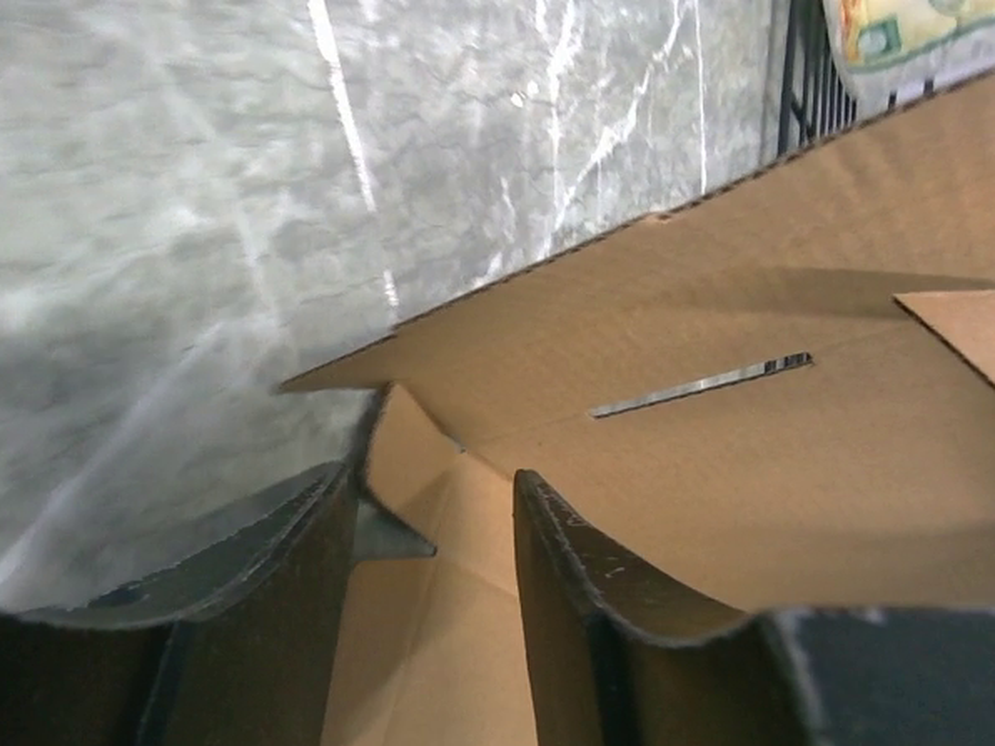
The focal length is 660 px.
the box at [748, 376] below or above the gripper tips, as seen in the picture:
above
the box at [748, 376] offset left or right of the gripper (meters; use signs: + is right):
0.07
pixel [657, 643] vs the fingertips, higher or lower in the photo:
lower
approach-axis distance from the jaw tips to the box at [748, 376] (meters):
0.01
